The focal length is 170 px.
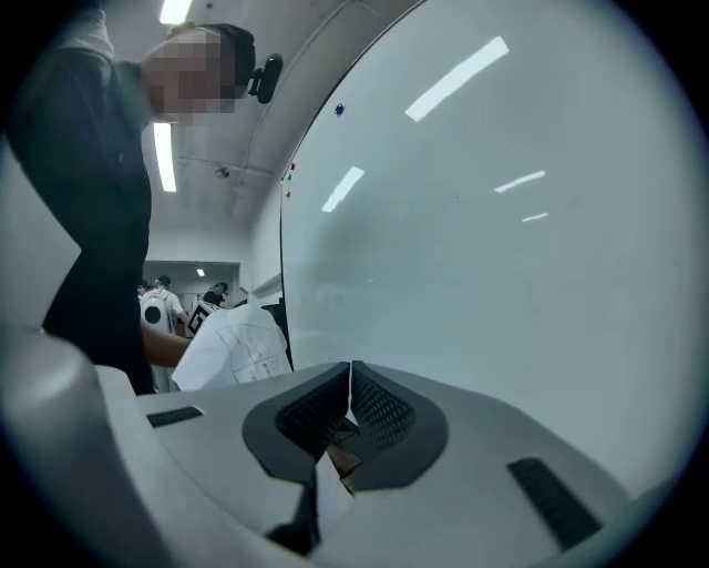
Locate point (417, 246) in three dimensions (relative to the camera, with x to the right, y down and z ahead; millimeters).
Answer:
(74, -43, 192)

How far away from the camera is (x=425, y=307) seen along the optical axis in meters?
0.185

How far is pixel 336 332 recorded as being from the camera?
1.142ft

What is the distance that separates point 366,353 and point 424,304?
144mm

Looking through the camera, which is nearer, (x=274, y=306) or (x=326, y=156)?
(x=326, y=156)

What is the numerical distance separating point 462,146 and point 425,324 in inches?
8.08

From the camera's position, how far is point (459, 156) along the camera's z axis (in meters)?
0.138

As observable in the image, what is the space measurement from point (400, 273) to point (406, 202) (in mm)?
93

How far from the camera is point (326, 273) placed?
37.2cm

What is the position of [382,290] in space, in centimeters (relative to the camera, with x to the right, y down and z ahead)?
(4.0, 1.1, 24.0)

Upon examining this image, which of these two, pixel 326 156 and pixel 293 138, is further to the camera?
pixel 293 138

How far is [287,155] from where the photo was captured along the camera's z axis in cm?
173.7

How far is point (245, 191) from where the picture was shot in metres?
2.306

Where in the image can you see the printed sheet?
[239,348]

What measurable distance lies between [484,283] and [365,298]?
17.6 cm

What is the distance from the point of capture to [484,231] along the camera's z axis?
0.131m

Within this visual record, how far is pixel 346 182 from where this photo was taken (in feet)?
0.993

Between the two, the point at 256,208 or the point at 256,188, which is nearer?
the point at 256,188
